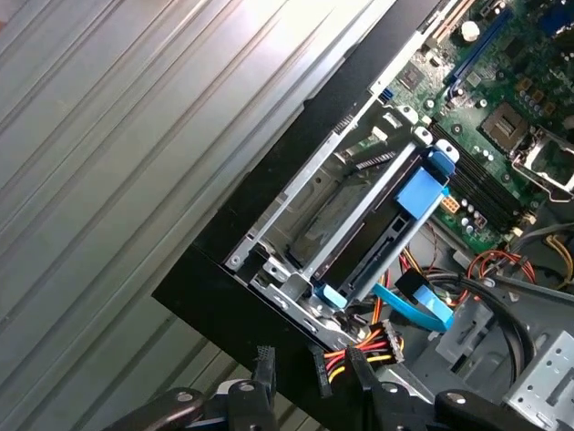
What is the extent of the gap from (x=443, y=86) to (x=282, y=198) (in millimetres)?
261

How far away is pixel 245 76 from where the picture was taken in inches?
14.22

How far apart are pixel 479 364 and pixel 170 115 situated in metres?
0.40

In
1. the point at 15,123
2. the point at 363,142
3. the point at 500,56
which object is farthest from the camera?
the point at 500,56

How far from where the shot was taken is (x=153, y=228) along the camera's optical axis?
355 mm

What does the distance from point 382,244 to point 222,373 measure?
9.44 inches

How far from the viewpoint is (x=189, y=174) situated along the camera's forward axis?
14.07 inches

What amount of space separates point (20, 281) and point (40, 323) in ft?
0.15

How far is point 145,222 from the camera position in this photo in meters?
0.35

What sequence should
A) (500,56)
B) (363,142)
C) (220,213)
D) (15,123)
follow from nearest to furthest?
1. (220,213)
2. (363,142)
3. (15,123)
4. (500,56)

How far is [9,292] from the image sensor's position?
34.1cm

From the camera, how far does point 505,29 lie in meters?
0.37

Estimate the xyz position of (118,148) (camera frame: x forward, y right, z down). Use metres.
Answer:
(0.349, -0.163, -0.065)

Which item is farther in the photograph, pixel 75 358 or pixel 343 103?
pixel 75 358

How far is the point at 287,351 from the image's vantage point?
19.5 centimetres

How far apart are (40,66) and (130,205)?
0.15 meters

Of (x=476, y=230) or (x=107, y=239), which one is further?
(x=476, y=230)

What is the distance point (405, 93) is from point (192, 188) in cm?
23.3

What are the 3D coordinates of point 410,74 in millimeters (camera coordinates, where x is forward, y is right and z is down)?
(360, 123, -141)

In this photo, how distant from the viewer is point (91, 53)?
34.2cm

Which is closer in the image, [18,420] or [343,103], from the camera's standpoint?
[343,103]

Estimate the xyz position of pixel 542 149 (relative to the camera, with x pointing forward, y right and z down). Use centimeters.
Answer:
(37.7, 27.0, -6.9)

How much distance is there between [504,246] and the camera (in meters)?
0.37
